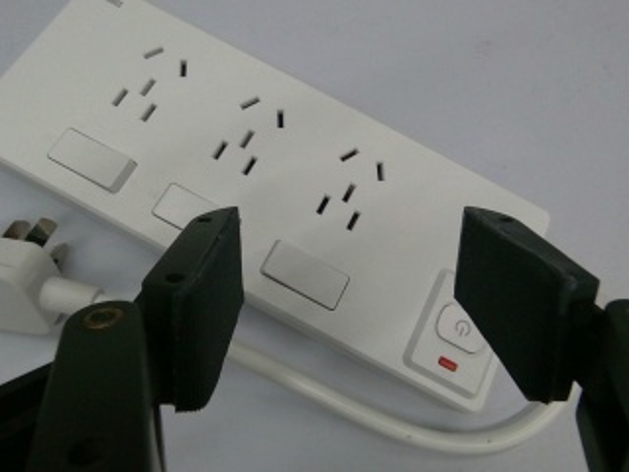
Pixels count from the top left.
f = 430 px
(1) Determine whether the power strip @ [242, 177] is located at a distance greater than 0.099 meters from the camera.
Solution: yes
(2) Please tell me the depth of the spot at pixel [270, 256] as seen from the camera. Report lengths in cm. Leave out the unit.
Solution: 15.3
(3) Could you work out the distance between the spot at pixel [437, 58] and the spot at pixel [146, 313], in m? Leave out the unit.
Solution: 0.198
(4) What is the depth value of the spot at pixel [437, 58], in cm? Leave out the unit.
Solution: 21.6
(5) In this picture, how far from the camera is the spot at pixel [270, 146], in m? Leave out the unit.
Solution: 0.166
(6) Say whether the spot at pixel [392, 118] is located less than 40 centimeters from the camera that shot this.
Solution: yes
